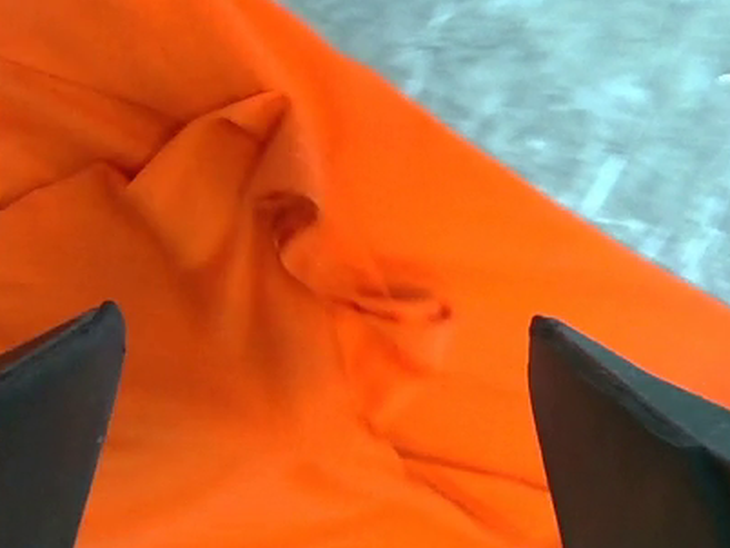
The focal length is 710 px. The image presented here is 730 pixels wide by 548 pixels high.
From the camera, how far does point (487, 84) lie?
0.966 ft

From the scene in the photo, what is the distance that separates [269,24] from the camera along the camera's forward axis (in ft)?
0.765

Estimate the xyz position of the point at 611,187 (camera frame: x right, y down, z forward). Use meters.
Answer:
(0.123, -0.043, 0.355)

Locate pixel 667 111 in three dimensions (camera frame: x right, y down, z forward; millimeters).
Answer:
(152, -82, 357)

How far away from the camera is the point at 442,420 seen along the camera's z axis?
341 mm

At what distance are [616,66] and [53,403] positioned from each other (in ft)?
0.971

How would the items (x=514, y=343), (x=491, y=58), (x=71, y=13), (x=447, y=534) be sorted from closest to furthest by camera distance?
(x=71, y=13), (x=491, y=58), (x=514, y=343), (x=447, y=534)

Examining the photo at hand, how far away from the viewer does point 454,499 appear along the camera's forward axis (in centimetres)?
36.5

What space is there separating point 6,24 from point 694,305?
0.385m

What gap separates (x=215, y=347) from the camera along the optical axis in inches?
10.20

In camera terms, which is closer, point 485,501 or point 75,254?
point 75,254

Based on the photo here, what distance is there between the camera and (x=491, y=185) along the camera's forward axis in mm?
307

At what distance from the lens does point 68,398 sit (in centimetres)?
12.1

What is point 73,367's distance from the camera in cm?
12.3

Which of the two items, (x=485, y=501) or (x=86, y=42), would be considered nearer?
(x=86, y=42)

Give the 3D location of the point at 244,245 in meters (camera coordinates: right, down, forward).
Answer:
(-0.042, -0.010, 0.246)

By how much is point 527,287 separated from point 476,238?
46 mm

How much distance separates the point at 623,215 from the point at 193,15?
246 millimetres

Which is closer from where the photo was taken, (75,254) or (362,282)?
(75,254)

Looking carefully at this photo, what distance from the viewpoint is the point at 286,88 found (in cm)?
23.6

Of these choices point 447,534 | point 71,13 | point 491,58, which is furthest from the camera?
point 447,534

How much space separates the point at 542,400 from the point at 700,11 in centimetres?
28.5

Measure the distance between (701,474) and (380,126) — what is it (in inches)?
8.10
